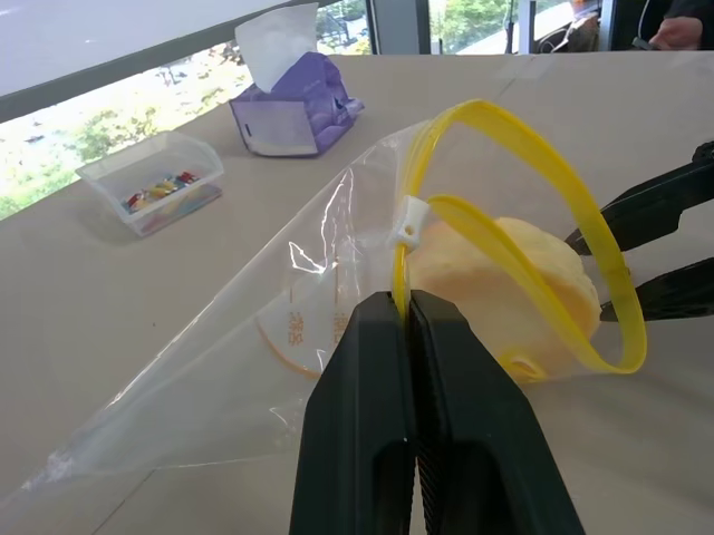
Prompt: What's the z-distance of the spot at pixel 498,85 from the camera? No need to be exact. Answer in a sentence.
Response: Measured from the camera, the spot at pixel 498,85 is 485 mm away.

Prompt: What's the z-distance of the spot at pixel 248,117 from the camera? No need to be exact. Answer in a sentence.
Response: Measured from the camera, the spot at pixel 248,117 is 420 mm away.

Prompt: What's the z-distance of the spot at pixel 290,48 from the camera? No need to be exact. Answer in a sentence.
Response: Measured from the camera, the spot at pixel 290,48 is 417 mm away.

